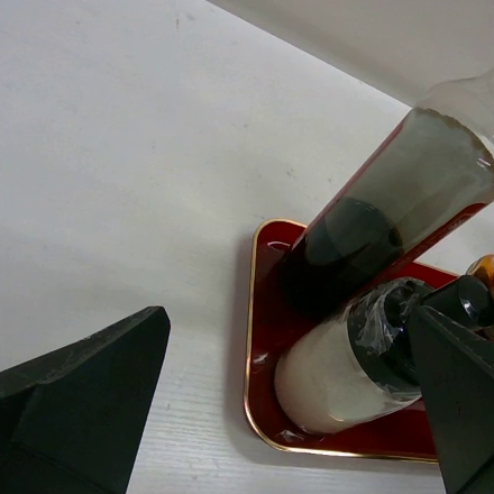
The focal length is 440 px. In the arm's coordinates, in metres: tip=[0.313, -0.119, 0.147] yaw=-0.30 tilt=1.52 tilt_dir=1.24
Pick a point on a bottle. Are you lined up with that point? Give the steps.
Bottle: at (457, 152)
Spot straight below the gripper: (173, 422)
Error right in the image: about 0.067 m
Error up in the image: about 0.088 m
Image right, in the arm's axes = (cos(yaw), sin(yaw)) = (cos(-0.30), sin(-0.30)) = (0.955, -0.296)
Image up, in the arm's axes = (-sin(yaw), cos(yaw)) = (0.296, 0.955)
Move = error right * image right + error up * image up = 0.067 * (0.955, -0.296) + 0.088 * (0.296, 0.955) = (0.090, 0.064) m
New position = tip + move = (0.313, -0.119) + (0.090, 0.064) = (0.403, -0.055) m
Distance to move = sqrt(0.090^2 + 0.064^2) = 0.110 m
Lined up (within 0.02 m)? 0.110 >= 0.02, so no
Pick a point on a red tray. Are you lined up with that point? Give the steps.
Red tray: at (400, 436)
Spot straight below the gripper: (173, 422)
Error right in the image: about 0.160 m
Error up in the image: about 0.013 m, after correcting for the viewing angle (in raw pixels, the point is below the landing spot)
Image right, in the arm's axes = (cos(yaw), sin(yaw)) = (cos(-0.30), sin(-0.30)) = (0.955, -0.296)
Image up, in the arm's axes = (-sin(yaw), cos(yaw)) = (0.296, 0.955)
Move = error right * image right + error up * image up = 0.160 * (0.955, -0.296) + 0.013 * (0.296, 0.955) = (0.157, -0.035) m
New position = tip + move = (0.313, -0.119) + (0.157, -0.035) = (0.470, -0.154) m
Distance to move = sqrt(0.157^2 + (-0.035)^2) = 0.161 m
Lined up (within 0.02 m)? 0.161 >= 0.02, so no
